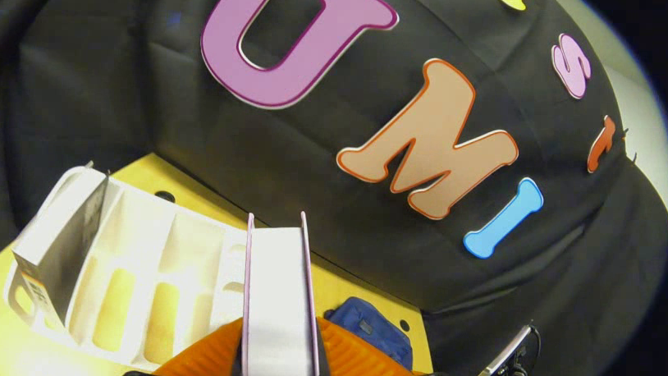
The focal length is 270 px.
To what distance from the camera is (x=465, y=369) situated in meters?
0.705

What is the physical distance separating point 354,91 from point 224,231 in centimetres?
33.0

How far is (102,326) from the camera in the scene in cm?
22.1

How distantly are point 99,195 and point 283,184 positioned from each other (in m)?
0.376

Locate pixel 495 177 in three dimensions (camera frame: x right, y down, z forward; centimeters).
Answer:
(38.3, -3.4, 53.5)

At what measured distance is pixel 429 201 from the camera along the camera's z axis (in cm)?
57.5

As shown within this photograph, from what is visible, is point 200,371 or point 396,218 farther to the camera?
point 396,218

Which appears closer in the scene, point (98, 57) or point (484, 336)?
point (98, 57)

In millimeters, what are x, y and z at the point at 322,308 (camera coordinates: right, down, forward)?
(-17, 337, 591)

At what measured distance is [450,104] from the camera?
0.415 m

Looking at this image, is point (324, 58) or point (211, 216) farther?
point (211, 216)

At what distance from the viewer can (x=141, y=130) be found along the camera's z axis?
51.0 cm

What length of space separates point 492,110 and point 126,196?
2.130 ft

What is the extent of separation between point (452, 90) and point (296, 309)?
445 millimetres

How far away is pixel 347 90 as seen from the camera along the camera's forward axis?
1.379 ft

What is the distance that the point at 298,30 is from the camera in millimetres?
356

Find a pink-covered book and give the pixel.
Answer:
(280, 332)

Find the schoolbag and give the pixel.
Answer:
[371, 327]

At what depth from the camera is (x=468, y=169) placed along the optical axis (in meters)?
0.515
